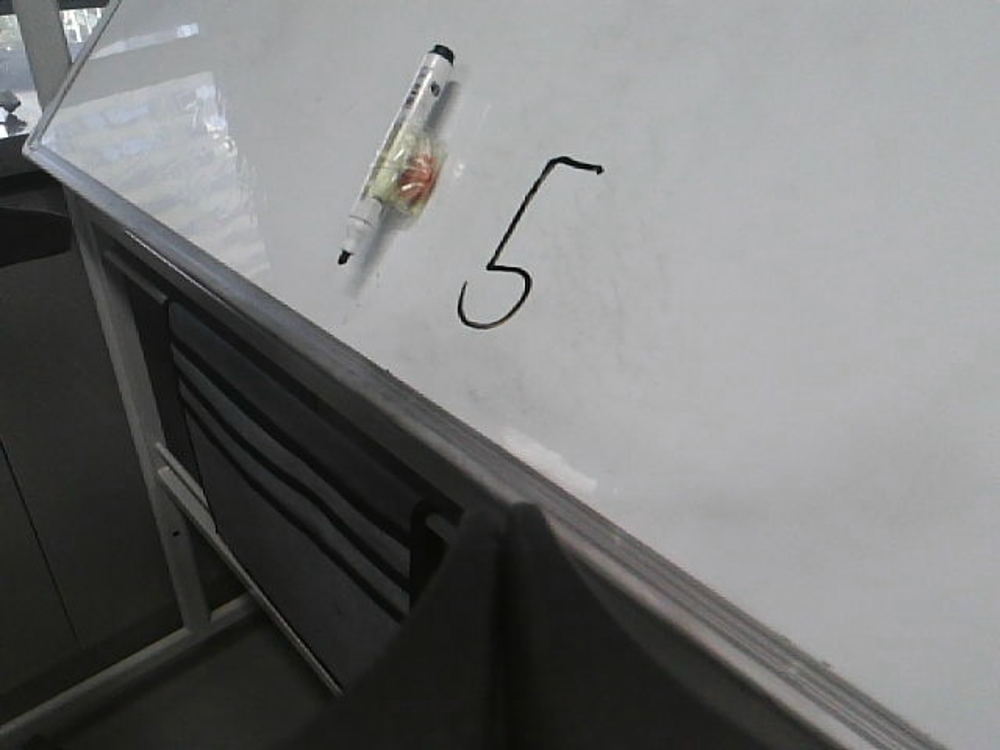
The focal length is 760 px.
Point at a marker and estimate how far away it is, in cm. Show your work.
Position in the image: (425, 92)
Opposite edges: (342, 263), (445, 47)
Span in pixels = √((445 − 342)² + (263 − 47)²) = 239 px
Physical span ≈ 13.1 cm
Depth = focal length × physical span / span in pixels = 760 × 13.1 / 239 = 41.7 cm
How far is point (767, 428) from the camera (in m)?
0.275
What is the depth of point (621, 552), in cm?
28.7
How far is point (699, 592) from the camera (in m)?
0.268
